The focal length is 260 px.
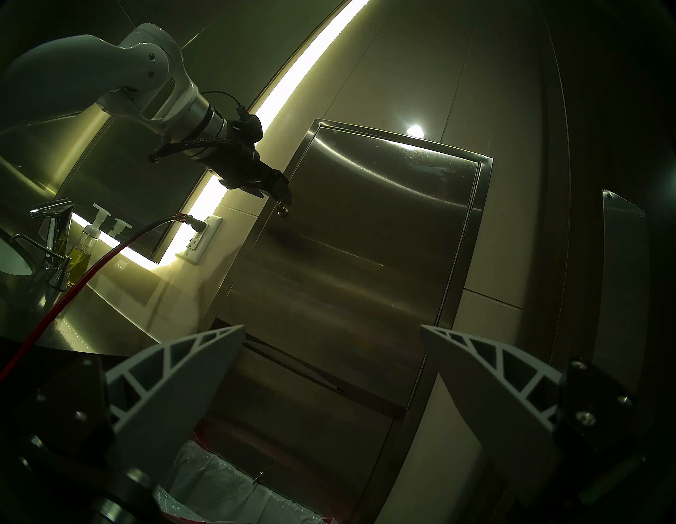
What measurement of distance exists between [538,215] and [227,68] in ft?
3.071

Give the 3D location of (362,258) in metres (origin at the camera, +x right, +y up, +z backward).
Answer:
(0.056, 0.004, -0.490)

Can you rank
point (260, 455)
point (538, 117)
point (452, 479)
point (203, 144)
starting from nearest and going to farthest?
point (203, 144) → point (452, 479) → point (260, 455) → point (538, 117)

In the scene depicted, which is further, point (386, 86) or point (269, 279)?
point (386, 86)

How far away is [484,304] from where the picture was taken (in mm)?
430

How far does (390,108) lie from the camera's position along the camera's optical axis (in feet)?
2.032

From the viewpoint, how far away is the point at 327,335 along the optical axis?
0.455 meters

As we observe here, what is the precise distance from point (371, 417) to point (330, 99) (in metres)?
0.745

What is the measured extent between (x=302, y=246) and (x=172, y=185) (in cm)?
35.6

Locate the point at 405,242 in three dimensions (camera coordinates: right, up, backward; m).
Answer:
(0.137, 0.035, -0.487)

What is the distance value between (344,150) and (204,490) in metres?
0.800

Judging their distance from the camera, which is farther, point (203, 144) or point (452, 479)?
point (452, 479)

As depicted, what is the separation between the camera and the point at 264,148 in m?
0.636

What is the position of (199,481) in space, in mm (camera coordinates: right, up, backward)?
(-276, -457, -436)

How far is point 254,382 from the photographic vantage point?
455mm

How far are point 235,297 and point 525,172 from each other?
0.667 m

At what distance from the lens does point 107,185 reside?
622 mm

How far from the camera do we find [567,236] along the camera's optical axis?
1.384 feet

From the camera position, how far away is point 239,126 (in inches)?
14.75

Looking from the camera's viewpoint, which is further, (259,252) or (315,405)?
(259,252)

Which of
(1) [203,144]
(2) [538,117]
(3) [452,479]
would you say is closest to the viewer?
(1) [203,144]

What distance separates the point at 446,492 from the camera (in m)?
0.341

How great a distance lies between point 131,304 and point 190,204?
275 millimetres
